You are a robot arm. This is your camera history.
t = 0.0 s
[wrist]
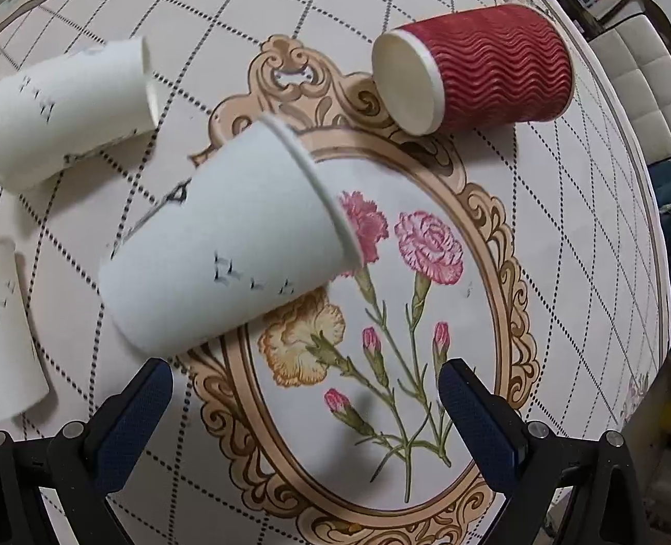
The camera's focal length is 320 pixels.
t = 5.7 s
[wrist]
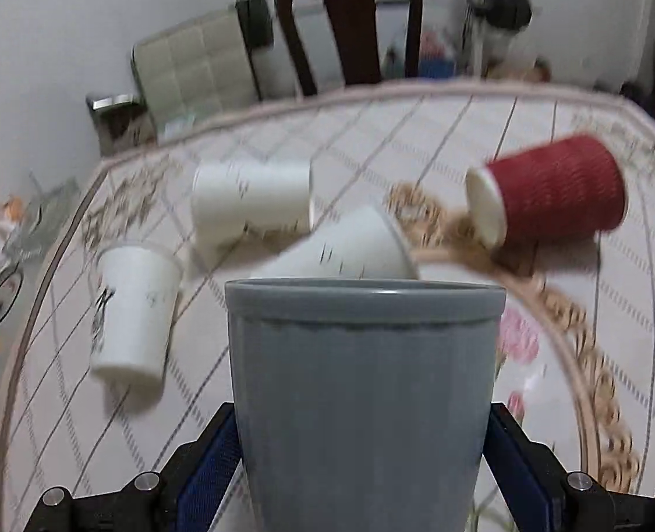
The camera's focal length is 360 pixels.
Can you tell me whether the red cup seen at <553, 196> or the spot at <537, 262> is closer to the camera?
That would be the red cup seen at <553, 196>.
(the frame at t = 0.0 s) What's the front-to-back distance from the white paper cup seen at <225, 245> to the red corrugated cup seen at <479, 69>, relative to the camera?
Around 2.9 cm, I think.
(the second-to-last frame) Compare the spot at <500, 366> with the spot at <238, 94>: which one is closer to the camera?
the spot at <238, 94>
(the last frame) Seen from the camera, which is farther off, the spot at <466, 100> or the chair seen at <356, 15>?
I think the chair seen at <356, 15>.
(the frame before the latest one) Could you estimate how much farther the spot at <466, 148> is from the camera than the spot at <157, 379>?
The spot at <466, 148> is 8.6 cm farther back.
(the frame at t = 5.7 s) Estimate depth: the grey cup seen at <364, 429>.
It's roughly 7.1 cm from the lens.
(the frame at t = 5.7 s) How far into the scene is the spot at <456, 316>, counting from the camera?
Around 7.2 cm.
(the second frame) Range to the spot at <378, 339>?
Around 7.0 cm.
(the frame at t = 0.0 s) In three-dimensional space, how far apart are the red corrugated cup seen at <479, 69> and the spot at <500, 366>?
Around 16.6 cm, point to point.
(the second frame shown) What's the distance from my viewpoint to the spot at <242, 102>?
It's about 110.4 cm away.
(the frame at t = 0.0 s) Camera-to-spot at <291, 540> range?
About 14.0 cm.
